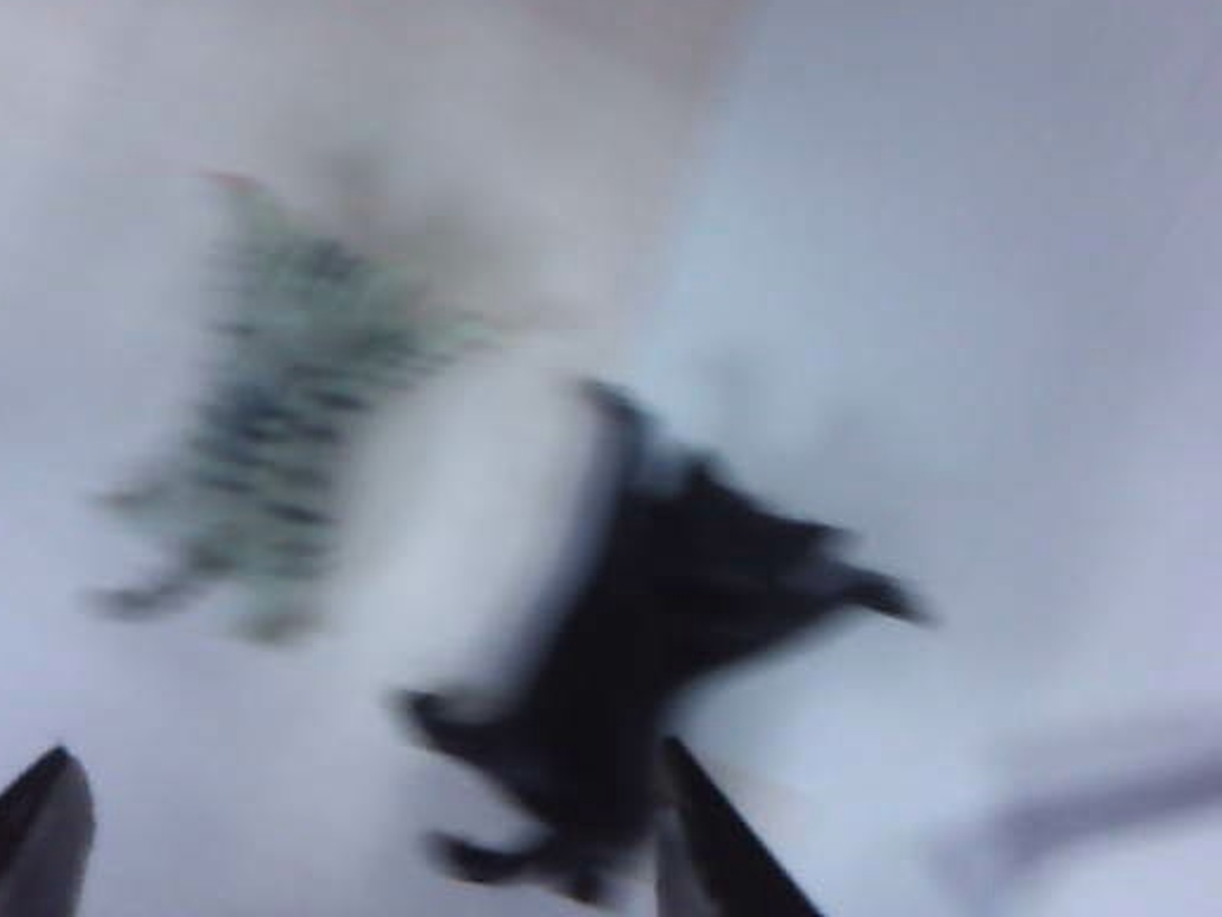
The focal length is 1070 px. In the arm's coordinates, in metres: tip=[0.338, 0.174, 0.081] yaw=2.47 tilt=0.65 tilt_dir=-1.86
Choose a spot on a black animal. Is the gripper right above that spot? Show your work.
Black animal: pixel (654, 645)
Where the gripper would land: (511, 647)
Offset right in the image ≈ 0.019 m
Offset up in the image ≈ 0.002 m
Image right, in the arm's axes = (cos(yaw), sin(yaw)) = (cos(2.47), sin(2.47)) = (-0.783, 0.622)
Image up, in the arm's axes = (-sin(yaw), cos(yaw)) = (-0.622, -0.783)
Move = offset right * image right + offset up * image up = 0.019 * (-0.783, 0.622) + 0.002 * (-0.622, -0.783) = (-0.016, 0.010) m
Goal = tip + move = (0.338, 0.174) + (-0.016, 0.010) = (0.322, 0.184) m
Length of the move = sqrt((-0.016)^2 + 0.010^2) = 0.019 m
Lined up (within 0.02 m)? 0.019 < 0.02, so yes
